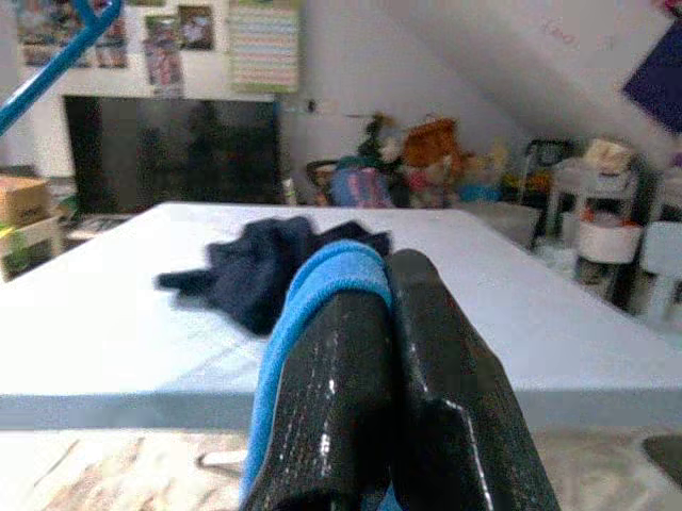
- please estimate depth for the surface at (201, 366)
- 14.4 in
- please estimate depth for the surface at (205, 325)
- 17.2 in
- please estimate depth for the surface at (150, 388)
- 13.2 in
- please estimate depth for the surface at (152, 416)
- 13.0 in
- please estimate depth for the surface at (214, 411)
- 13.1 in
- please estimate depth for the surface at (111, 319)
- 17.6 in
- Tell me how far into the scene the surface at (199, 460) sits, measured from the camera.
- 45.3 in
